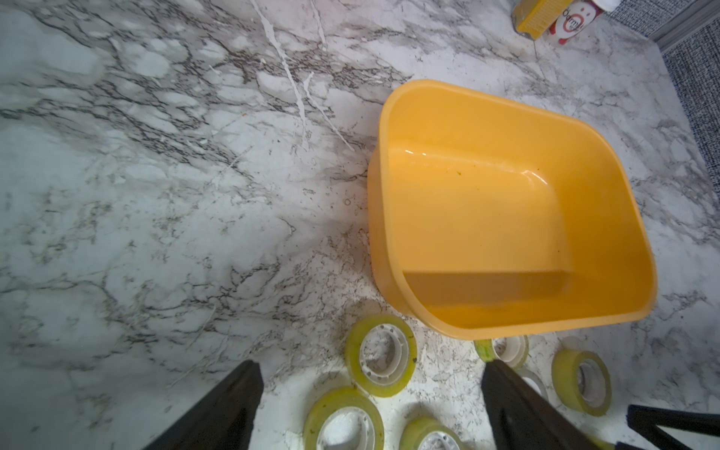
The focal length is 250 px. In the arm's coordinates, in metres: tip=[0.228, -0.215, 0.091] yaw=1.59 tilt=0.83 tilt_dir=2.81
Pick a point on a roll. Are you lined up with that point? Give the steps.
Roll: at (383, 381)
Going straight down, the gripper lands at: (325, 345)
Gap right in the picture ≈ 0.035 m
Gap up in the picture ≈ -0.021 m
Picture right, in the arm's axes = (cos(yaw), sin(yaw)) = (cos(1.59), sin(1.59)) = (-0.019, 1.000)
Picture up, in the arm's axes = (-sin(yaw), cos(yaw)) = (-1.000, -0.019)
Move = gap right × picture right + gap up × picture up = 0.035 × (-0.019, 1.000) + (-0.021) × (-1.000, -0.019) = (0.020, 0.035) m
Target = tip + move = (0.228, -0.215) + (0.020, 0.035) = (0.248, -0.180) m
Distance to move = √(0.020² + 0.035²) = 0.040 m
Lined up (within 0.02 m)? 0.040 ≥ 0.02, so no
